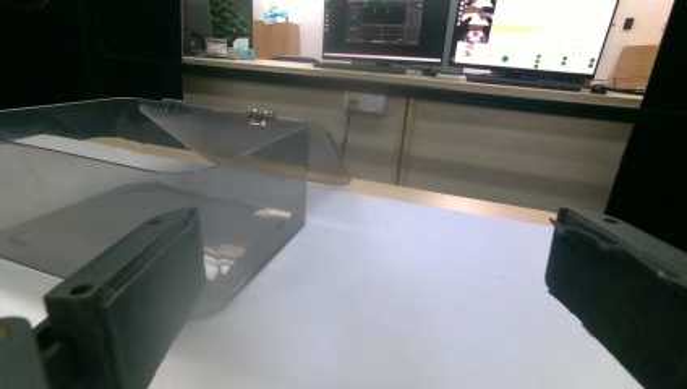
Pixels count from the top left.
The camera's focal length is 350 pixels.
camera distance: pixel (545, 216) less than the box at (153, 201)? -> No
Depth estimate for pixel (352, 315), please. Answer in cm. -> I'd estimate 23.2 centimeters.
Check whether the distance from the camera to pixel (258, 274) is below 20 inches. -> Yes
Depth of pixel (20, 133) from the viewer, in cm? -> 29.2 centimeters or so.
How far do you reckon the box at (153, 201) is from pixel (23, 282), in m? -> About 0.140 meters.
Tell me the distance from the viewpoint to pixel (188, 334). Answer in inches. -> 8.2 inches or so.
